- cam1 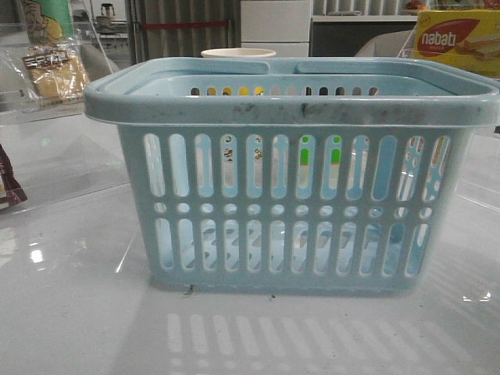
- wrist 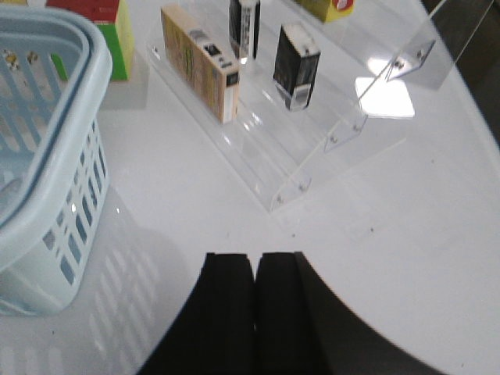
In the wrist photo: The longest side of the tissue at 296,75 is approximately 8.1 cm.
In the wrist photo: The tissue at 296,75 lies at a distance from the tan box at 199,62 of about 14.3 cm.
